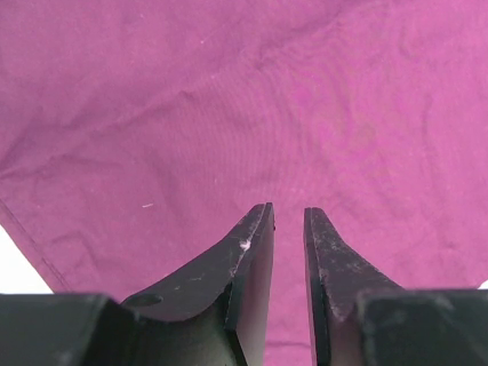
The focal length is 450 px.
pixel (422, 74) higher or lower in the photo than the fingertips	higher
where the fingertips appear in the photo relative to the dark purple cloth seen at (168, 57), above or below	below
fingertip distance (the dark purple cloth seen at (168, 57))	0.182 metres
